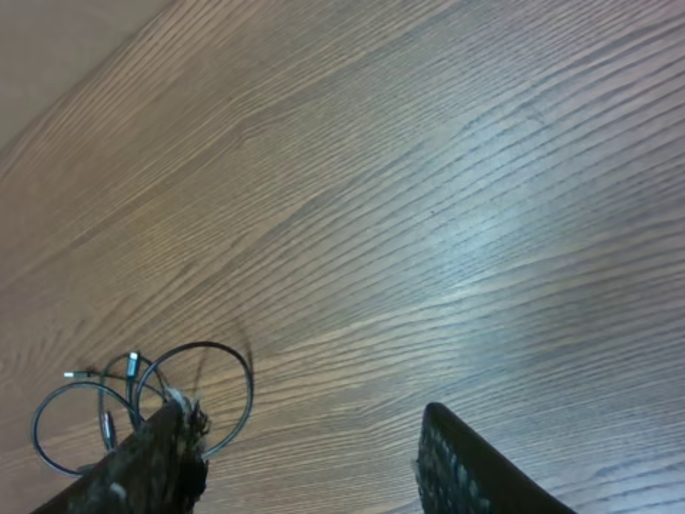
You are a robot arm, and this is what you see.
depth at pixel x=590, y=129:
343 mm
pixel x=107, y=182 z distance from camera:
520 mm
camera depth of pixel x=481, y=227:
376 mm
